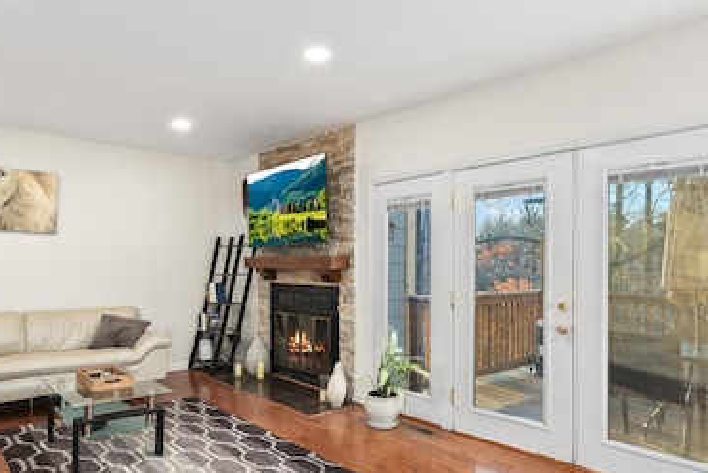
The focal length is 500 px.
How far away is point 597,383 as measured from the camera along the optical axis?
3.15m

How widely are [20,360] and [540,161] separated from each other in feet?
14.2

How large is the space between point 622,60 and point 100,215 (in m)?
4.91

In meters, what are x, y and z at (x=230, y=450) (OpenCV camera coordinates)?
(-0.84, 1.45, 3.19)

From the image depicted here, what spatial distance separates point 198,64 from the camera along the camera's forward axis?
130 inches

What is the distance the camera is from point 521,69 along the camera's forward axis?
3.55 meters

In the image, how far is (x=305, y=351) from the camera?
5.22 metres

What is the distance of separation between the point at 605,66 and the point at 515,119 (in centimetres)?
60

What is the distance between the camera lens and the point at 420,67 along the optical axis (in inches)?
137

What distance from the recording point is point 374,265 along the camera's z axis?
452cm

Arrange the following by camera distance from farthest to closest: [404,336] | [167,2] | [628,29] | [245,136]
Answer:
[245,136] → [404,336] → [628,29] → [167,2]

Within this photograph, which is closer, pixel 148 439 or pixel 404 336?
pixel 148 439

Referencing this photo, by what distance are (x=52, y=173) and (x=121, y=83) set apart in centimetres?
198

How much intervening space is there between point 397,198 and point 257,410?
7.21 ft

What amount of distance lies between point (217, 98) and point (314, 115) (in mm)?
907

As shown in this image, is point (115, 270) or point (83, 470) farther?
point (115, 270)

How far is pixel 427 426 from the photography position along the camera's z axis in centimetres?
395

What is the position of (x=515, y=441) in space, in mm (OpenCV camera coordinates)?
(1104, 1435, 3485)

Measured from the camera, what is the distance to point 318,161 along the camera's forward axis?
15.7 ft

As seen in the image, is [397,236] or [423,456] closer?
[423,456]

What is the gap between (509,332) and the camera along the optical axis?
3.63 meters

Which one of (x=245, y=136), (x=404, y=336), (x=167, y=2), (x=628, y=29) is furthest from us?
(x=245, y=136)

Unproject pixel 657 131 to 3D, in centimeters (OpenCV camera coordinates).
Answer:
(167, -57, 300)
